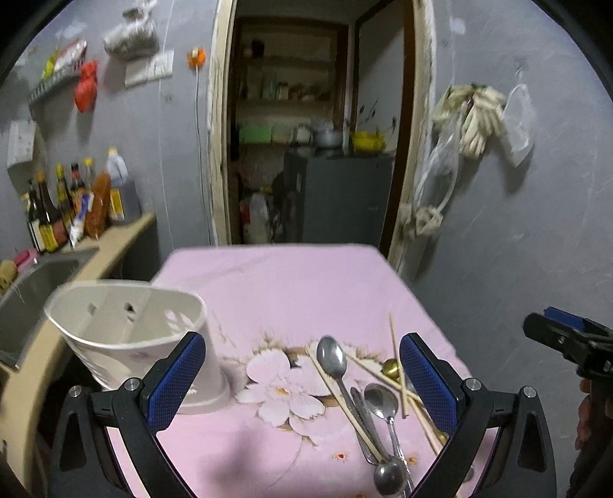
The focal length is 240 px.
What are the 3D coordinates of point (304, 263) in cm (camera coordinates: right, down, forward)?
(0.2, -0.7, 45.6)

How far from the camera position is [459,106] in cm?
49.4

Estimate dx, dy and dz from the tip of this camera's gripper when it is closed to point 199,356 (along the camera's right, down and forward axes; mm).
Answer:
(-49, 8, -31)

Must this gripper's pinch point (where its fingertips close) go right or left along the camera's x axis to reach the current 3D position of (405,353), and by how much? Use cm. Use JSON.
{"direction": "right", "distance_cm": 5.0}

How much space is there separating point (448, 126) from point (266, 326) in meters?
0.786

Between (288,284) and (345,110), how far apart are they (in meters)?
1.795

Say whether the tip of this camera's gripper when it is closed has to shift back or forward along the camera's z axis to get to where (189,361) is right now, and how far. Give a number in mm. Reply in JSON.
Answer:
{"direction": "back", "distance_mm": 41}

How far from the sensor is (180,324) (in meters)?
0.205

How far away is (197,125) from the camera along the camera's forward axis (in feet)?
1.842

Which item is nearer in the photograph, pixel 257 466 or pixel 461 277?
pixel 257 466

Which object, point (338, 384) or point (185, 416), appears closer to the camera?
point (185, 416)

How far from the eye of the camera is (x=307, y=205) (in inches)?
44.52

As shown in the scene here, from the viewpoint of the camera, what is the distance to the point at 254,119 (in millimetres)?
1633

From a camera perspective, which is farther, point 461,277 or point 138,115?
point 461,277

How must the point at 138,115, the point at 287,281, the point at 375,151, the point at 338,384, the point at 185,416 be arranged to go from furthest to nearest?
1. the point at 375,151
2. the point at 138,115
3. the point at 287,281
4. the point at 338,384
5. the point at 185,416

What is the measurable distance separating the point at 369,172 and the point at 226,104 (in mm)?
799

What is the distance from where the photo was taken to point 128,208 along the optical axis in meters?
0.558

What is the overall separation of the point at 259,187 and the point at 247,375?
1.802 m

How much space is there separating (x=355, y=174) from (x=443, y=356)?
1021mm

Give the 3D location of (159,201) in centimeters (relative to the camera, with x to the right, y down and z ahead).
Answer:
(-46.7, -21.4, 65.1)

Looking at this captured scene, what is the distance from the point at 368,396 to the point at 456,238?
2.466ft

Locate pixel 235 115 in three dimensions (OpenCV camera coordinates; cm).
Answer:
(-53.2, -119.5, 154.1)

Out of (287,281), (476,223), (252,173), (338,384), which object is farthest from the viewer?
(252,173)

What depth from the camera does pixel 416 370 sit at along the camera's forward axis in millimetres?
88

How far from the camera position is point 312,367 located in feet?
0.863

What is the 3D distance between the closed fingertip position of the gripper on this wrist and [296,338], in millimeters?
184

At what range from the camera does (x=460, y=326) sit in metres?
0.726
